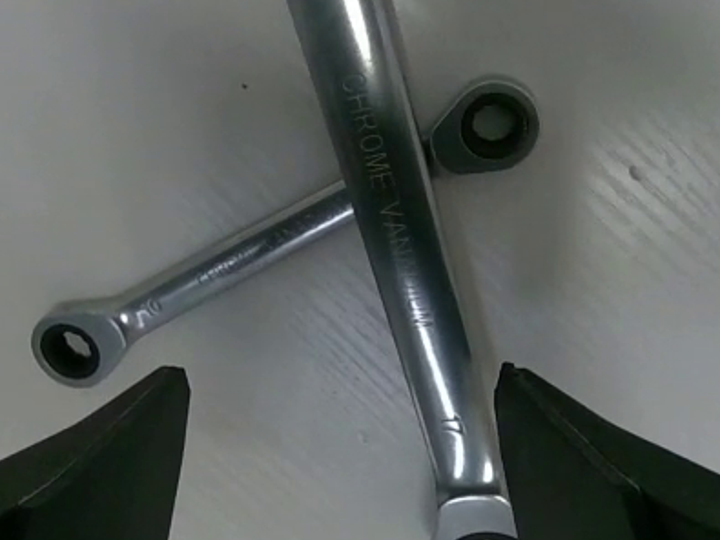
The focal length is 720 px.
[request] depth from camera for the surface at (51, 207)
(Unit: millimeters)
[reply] approx. 171 millimeters
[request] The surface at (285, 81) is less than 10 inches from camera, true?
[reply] yes
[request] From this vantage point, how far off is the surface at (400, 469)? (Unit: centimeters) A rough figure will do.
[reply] approx. 19 centimeters
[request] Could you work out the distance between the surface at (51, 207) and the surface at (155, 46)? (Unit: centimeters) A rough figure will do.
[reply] approx. 5 centimeters
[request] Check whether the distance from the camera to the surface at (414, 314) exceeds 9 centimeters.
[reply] yes
